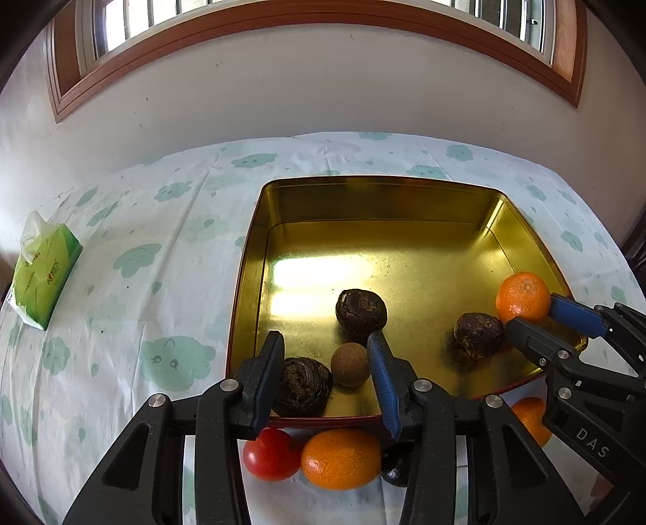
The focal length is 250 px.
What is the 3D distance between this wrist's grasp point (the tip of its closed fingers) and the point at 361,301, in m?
0.036

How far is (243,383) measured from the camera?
0.077m

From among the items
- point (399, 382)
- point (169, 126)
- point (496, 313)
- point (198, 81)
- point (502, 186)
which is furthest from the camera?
point (169, 126)

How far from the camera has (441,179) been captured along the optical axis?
297mm

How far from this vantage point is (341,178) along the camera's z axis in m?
0.199

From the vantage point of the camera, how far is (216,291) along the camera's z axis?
18.5cm

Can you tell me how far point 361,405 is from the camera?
0.133 metres

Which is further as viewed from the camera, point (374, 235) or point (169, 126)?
point (169, 126)

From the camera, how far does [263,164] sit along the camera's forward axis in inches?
12.35

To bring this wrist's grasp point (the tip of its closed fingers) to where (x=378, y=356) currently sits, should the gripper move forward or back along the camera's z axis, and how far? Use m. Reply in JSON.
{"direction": "back", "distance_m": 0.034}

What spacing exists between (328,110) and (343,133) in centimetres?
13.4

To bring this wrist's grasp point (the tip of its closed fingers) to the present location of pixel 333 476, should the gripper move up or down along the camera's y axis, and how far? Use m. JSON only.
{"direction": "down", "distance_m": 0.059}

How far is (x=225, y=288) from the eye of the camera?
18.7 centimetres

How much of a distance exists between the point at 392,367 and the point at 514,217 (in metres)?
0.205

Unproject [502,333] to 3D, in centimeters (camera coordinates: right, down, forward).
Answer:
(11.9, 4.0, 13.2)

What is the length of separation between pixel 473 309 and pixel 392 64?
49.4cm

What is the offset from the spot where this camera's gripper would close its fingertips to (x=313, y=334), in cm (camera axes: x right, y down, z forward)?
(-0.8, 0.6, 3.2)

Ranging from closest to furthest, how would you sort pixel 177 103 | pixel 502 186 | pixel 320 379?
pixel 320 379 < pixel 502 186 < pixel 177 103

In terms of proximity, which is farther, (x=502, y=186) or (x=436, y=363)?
(x=502, y=186)

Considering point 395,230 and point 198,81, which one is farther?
point 198,81

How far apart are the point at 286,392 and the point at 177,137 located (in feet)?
1.975

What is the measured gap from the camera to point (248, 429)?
0.062 metres

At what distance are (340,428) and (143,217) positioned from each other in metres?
0.321

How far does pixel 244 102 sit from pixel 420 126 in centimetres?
39.6

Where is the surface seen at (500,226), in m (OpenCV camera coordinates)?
(0.184, -0.049, 0.211)

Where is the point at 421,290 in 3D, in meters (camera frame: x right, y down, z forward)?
(0.076, 0.013, 0.185)

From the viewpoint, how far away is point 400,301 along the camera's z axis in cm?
17.9
